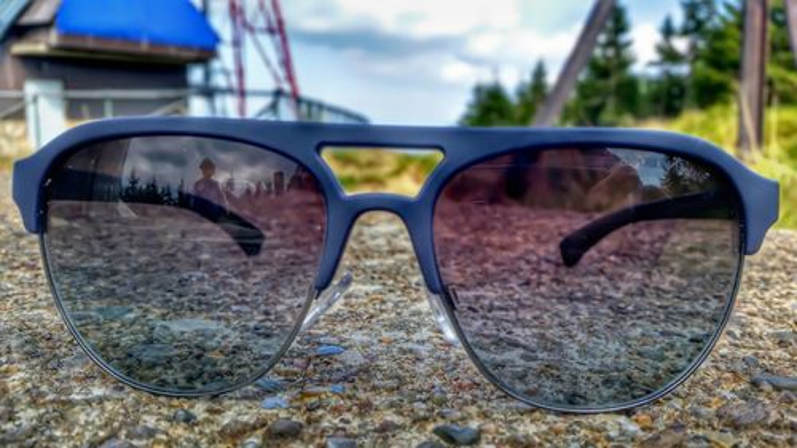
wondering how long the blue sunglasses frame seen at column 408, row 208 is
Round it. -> 6 inches.
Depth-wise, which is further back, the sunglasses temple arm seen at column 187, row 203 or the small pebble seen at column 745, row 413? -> The sunglasses temple arm.
